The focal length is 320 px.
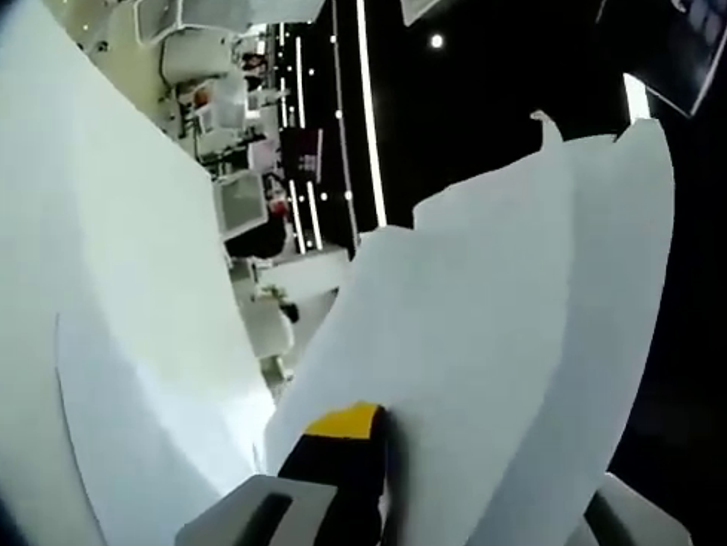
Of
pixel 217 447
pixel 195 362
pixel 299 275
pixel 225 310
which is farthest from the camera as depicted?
pixel 299 275

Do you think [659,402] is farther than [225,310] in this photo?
Yes

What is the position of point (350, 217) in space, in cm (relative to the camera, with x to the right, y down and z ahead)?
(-26.3, -102.2, 582.9)

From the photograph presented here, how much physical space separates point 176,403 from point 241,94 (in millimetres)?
3430

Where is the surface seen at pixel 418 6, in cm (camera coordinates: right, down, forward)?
(37.0, -254.9, 217.6)

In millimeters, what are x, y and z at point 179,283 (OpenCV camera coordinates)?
(-220, 14, 323)

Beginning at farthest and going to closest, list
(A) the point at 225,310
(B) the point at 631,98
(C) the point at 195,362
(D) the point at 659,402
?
(D) the point at 659,402, (B) the point at 631,98, (A) the point at 225,310, (C) the point at 195,362

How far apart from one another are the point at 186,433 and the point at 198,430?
3.2cm

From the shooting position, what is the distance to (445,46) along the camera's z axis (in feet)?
8.405

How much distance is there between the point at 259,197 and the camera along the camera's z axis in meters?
1.923

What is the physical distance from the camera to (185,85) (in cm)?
251.4

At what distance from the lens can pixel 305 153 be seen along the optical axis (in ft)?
9.050

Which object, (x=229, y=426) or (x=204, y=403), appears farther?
(x=229, y=426)

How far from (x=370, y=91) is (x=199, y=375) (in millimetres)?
4353

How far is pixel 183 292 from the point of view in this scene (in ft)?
1.090

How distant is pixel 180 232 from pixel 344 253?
5.822m

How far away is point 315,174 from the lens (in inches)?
116.73

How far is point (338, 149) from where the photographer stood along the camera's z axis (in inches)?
222.00

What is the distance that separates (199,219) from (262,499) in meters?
0.578

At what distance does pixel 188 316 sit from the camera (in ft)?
1.077

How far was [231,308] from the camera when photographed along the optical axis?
2.459ft

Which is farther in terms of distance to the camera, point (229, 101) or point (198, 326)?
point (229, 101)

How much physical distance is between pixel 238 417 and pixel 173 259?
0.773 feet
